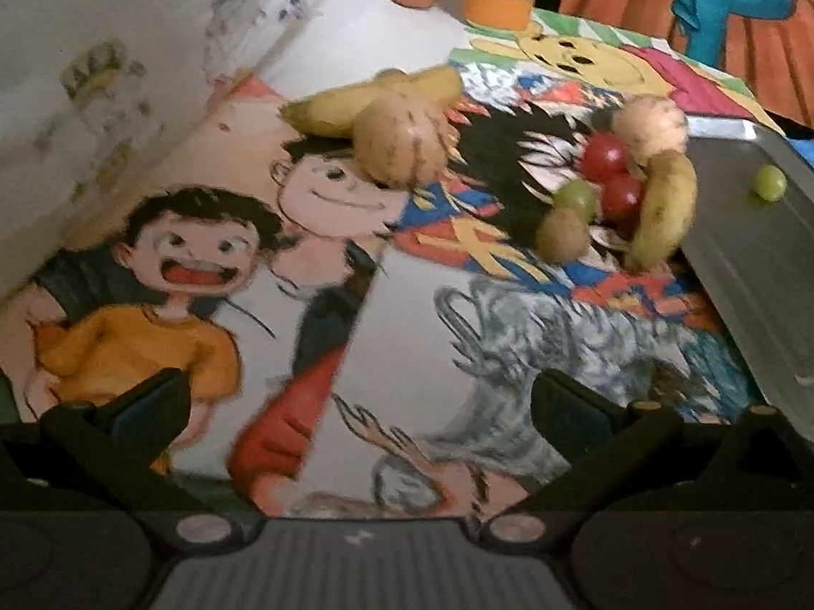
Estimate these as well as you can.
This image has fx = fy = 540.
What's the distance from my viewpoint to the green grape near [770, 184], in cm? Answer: Estimated at 30.2 cm.
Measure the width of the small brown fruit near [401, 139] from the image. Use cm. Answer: I'd put it at 5.2 cm.
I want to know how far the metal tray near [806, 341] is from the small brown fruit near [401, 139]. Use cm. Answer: 25.4 cm or so.
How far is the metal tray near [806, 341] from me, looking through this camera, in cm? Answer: The depth is 21.4 cm.
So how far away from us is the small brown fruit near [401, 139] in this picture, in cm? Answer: That's 26.5 cm.
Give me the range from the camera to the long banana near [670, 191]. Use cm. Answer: Roughly 24.4 cm from the viewpoint.
